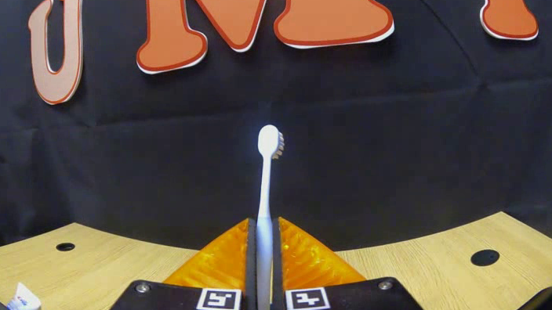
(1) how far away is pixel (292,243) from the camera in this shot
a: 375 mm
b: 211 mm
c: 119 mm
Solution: c: 119 mm
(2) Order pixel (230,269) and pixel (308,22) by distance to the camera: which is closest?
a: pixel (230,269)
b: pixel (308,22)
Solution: a: pixel (230,269)
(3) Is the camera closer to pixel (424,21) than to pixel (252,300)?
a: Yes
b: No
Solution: b: No
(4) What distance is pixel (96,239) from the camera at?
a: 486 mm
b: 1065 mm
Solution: a: 486 mm
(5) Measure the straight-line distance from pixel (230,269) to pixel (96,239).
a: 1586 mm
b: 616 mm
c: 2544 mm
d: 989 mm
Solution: b: 616 mm
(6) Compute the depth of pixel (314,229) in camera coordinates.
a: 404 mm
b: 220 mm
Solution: a: 404 mm
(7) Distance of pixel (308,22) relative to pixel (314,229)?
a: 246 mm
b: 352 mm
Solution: b: 352 mm
